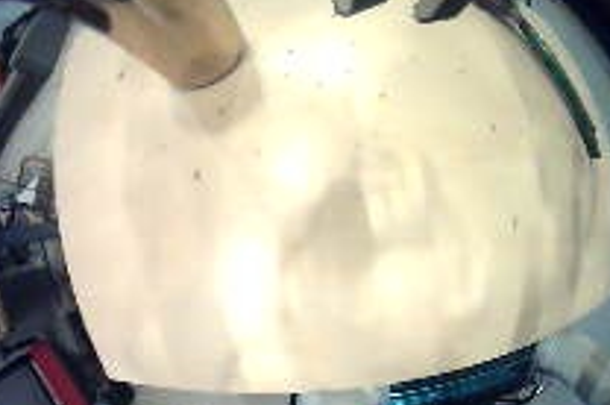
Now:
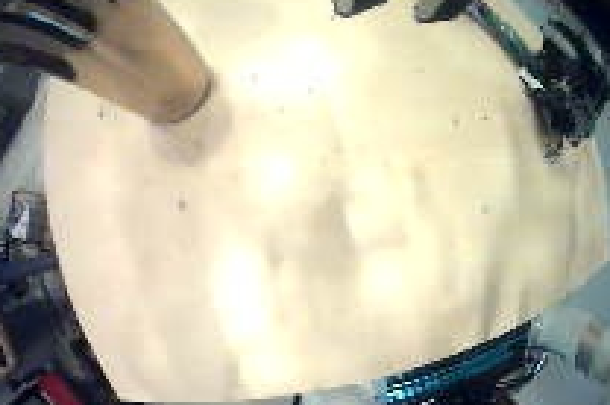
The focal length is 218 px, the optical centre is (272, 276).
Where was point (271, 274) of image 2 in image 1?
[283, 259]
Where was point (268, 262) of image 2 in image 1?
[281, 246]
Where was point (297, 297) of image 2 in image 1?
[309, 288]
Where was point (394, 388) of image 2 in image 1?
[394, 396]
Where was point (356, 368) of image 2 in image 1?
[362, 371]
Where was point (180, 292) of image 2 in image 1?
[184, 269]
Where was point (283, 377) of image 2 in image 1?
[284, 372]
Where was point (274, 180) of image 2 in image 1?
[299, 160]
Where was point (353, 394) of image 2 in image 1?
[356, 398]
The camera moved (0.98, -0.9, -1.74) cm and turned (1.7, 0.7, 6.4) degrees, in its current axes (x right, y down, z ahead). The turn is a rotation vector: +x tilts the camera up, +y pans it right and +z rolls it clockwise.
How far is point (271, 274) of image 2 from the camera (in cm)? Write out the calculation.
In image 1: (283, 259)
Lens distortion: small
Without the rotation = (283, 259) rotated by (-1.7, -0.7, -6.4) degrees = (279, 265)
Shift in y = 265 - 274 = -9 px, too small to triangulate
Estimated depth ~ 25.1 cm
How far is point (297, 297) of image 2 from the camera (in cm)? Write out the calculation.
In image 1: (309, 288)
Lens distortion: small
Without the rotation = (309, 288) rotated by (-1.7, -0.7, -6.4) degrees = (308, 290)
Shift in x = 308 - 297 = 11 px
Pixels from centre = 308 - 272 = 36 px
Depth = (focal length * move right - pixels from centre * move ahead) / shift = (218 * 0.98 - 36 * (-1.74)) / 11 = (213.64 - (-62.64)) / 11 = 276.28 / 11 = 25.1 cm
